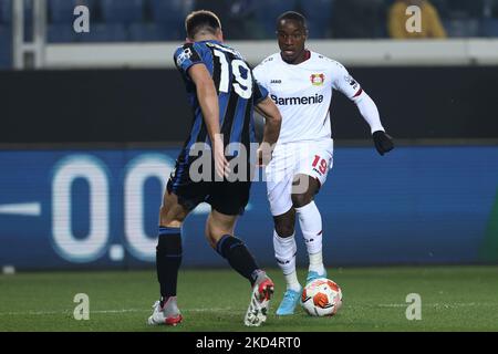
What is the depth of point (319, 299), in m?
16.437
